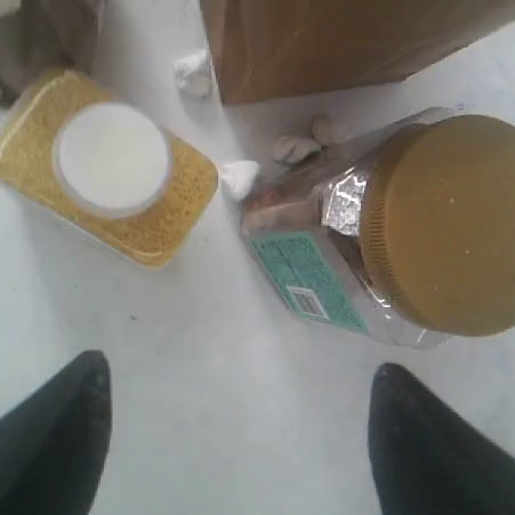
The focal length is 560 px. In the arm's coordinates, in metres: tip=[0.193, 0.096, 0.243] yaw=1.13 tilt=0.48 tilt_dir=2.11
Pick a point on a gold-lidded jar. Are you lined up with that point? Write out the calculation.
Gold-lidded jar: pixel (418, 223)
Where the gripper would land: (129, 313)
Gap right in the image ~ 0.095 m
Gap up in the image ~ 0.048 m
Image right, in the arm's axes = (cos(yaw), sin(yaw)) = (cos(1.13), sin(1.13)) = (0.427, 0.904)
Image up, in the arm's axes = (-sin(yaw), cos(yaw)) = (-0.904, 0.427)
Move = gap right * image right + gap up * image up = 0.095 * (0.427, 0.904) + 0.048 * (-0.904, 0.427) = (-0.003, 0.106) m
Target = tip + move = (0.193, 0.096) + (-0.003, 0.106) = (0.190, 0.202) m
Distance to move = sqrt((-0.003)**2 + 0.106**2) = 0.106 m
Lined up (within 0.02 m)? 0.106 >= 0.02, so no
